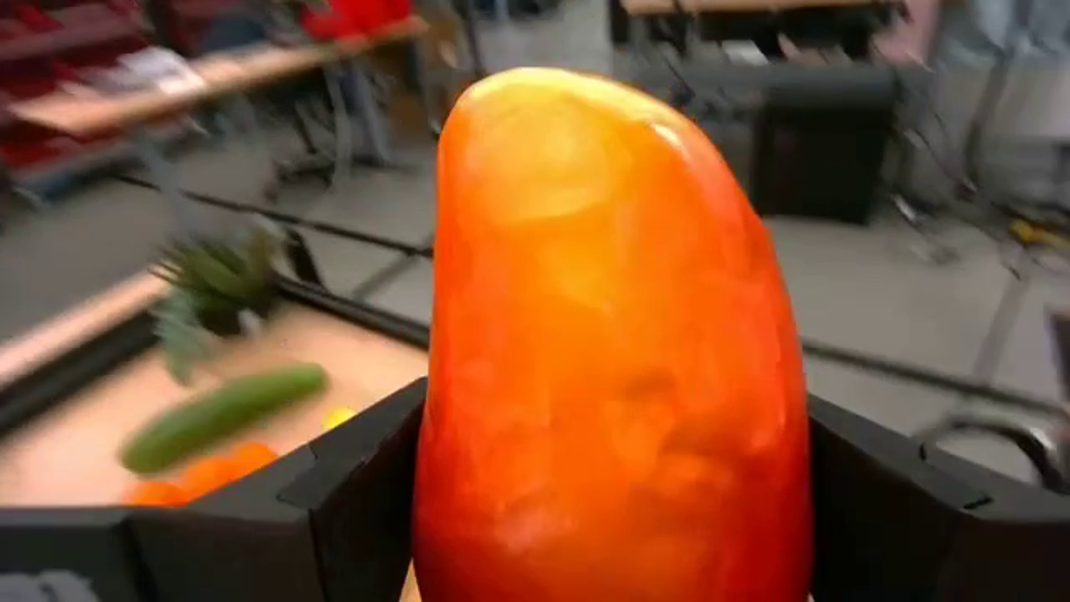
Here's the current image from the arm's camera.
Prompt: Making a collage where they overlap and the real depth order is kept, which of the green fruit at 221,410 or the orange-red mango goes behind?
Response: the green fruit

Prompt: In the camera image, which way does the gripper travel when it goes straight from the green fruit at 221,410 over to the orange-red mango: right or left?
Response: right

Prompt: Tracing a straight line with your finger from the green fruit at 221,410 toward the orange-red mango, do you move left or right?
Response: right

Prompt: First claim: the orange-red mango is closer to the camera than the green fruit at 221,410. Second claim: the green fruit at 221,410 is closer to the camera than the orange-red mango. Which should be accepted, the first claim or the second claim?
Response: the first claim

